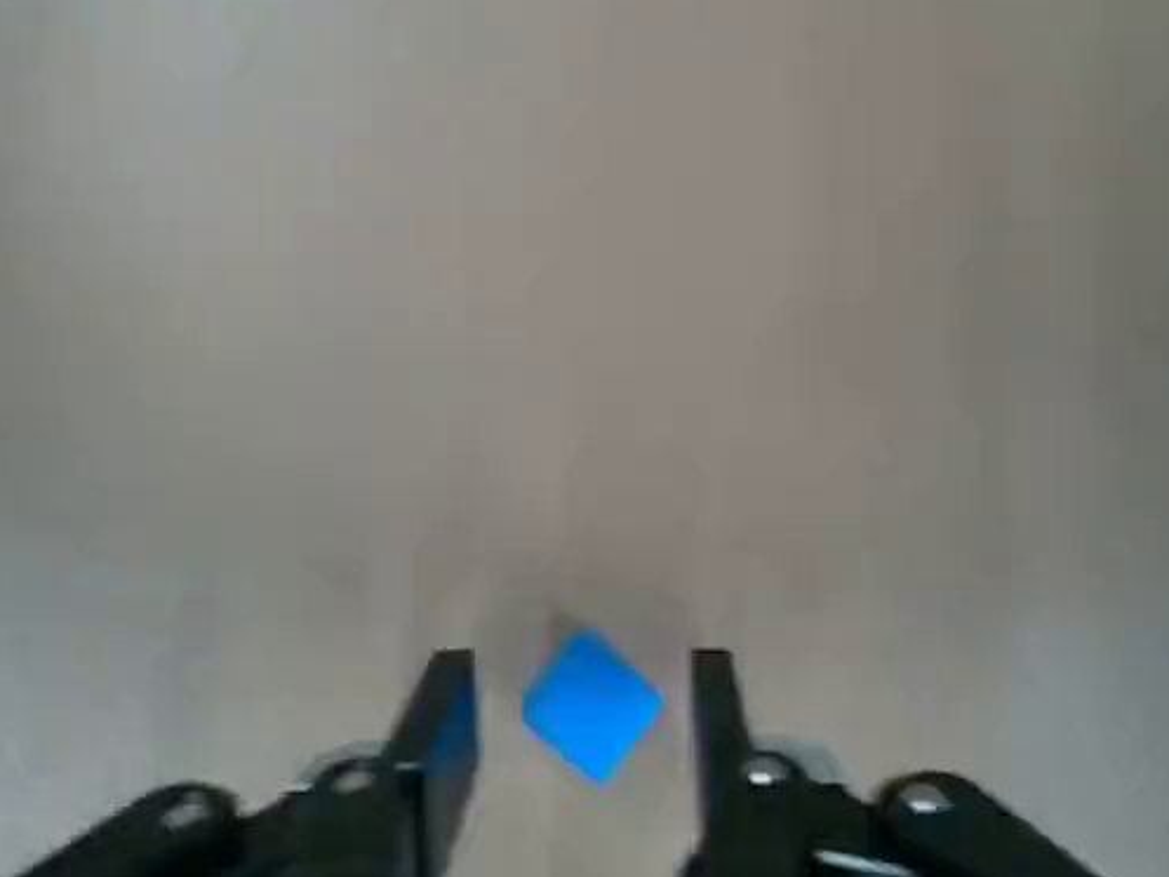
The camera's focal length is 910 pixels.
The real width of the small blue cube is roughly 0.9 inches.
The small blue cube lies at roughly 7.4 inches from the camera.
